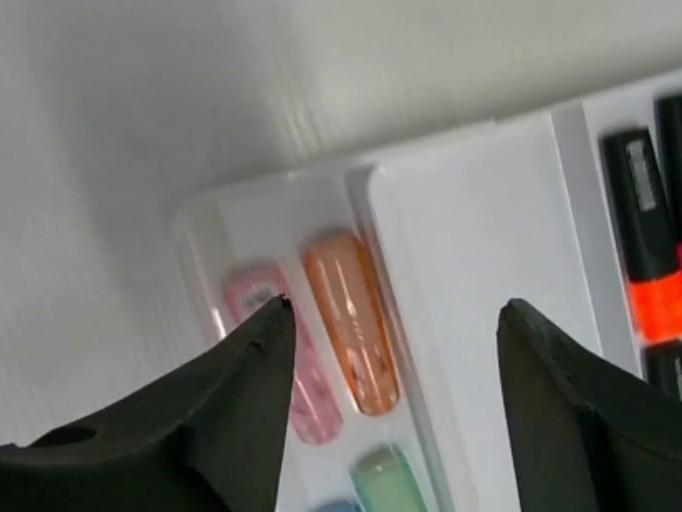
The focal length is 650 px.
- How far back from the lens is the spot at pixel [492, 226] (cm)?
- Somewhere near 30cm.
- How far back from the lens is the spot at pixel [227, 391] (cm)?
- Somewhere near 10cm.
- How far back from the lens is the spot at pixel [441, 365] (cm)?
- Somewhere near 31cm.
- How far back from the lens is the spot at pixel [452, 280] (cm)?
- Somewhere near 30cm.
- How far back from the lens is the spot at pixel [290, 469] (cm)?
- Somewhere near 31cm.
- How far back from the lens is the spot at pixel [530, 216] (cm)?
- Somewhere near 30cm.
